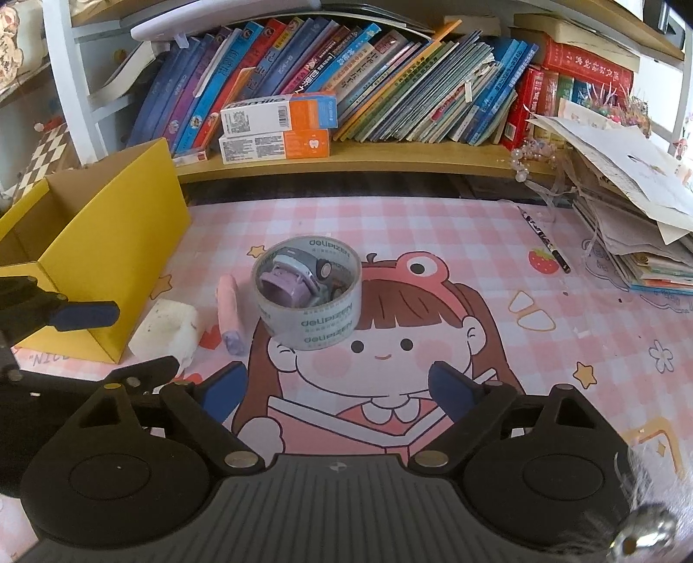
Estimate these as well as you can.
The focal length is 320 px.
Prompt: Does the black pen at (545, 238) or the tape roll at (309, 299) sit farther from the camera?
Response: black pen

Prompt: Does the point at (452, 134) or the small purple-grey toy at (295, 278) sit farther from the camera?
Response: point at (452, 134)

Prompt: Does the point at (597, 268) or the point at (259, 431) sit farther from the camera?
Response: point at (597, 268)

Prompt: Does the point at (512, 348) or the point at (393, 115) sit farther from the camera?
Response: point at (393, 115)

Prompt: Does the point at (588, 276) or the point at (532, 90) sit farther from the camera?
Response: point at (532, 90)

